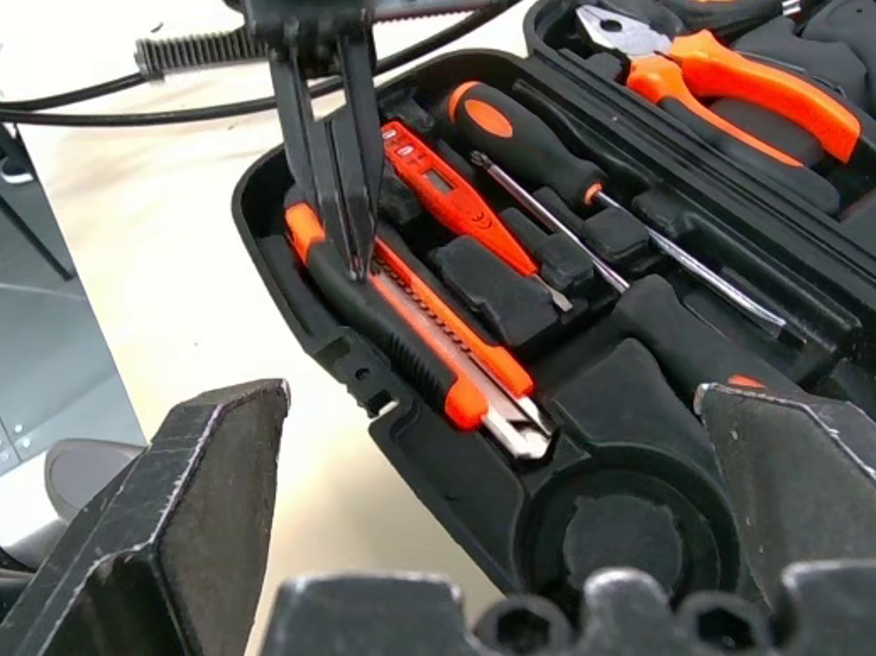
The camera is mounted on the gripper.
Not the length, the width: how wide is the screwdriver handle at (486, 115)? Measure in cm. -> about 2.3 cm
